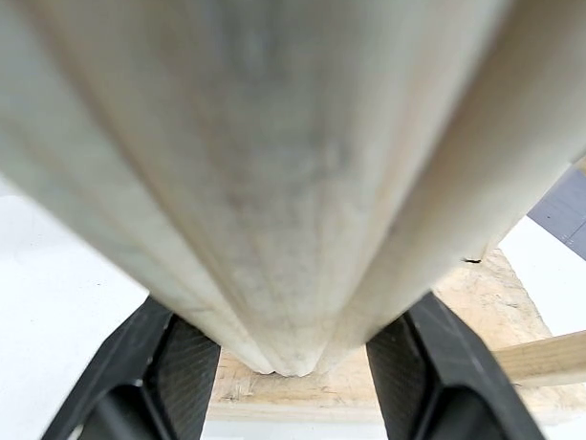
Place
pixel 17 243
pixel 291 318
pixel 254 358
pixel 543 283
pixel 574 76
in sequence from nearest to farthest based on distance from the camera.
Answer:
pixel 574 76 → pixel 291 318 → pixel 254 358 → pixel 17 243 → pixel 543 283

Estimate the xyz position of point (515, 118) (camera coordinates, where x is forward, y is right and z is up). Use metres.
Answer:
(0.036, 0.027, 0.013)

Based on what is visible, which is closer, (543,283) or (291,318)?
(291,318)

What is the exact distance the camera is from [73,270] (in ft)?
0.559

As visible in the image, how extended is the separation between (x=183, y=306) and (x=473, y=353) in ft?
0.197

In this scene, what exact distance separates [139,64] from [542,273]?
0.312m

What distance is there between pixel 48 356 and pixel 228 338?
0.127m

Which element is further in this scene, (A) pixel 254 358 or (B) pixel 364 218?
(A) pixel 254 358

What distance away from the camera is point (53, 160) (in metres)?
0.039

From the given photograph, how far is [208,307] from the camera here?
0.061m

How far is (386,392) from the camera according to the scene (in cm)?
6.8

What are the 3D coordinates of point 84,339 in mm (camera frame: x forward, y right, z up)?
(145, -105, -60)

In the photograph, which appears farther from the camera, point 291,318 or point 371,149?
point 291,318

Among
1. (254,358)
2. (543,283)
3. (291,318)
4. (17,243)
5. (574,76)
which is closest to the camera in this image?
(574,76)

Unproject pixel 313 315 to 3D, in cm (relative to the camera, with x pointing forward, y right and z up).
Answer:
(6.1, 0.4, -2.0)

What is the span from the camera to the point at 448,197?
0.143 feet

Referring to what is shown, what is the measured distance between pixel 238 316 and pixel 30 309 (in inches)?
6.16

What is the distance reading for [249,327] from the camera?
0.216 ft

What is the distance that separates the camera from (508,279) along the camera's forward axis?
0.188 m

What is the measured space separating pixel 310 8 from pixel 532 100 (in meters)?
0.028

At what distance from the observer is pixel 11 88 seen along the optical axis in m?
0.035

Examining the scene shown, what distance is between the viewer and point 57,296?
0.159m

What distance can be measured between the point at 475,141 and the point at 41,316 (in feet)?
0.656
